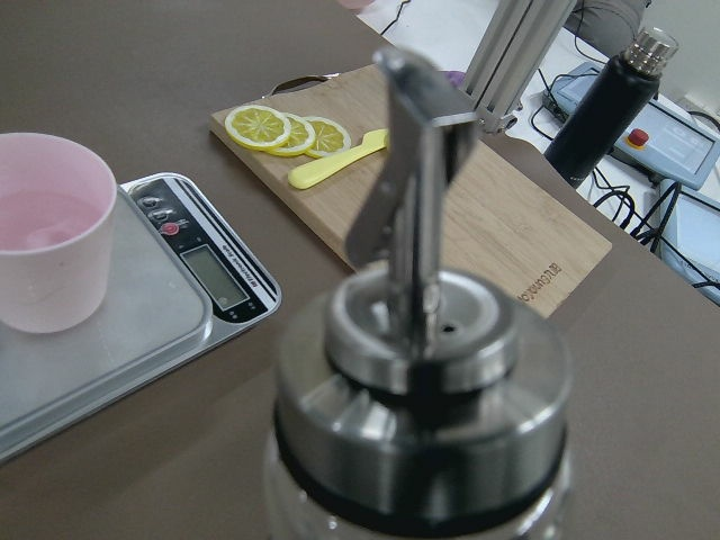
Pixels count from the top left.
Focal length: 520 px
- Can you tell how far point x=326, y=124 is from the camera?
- 19.3 inches.
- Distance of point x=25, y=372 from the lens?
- 10.5 inches.
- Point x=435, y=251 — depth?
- 6.2 inches.
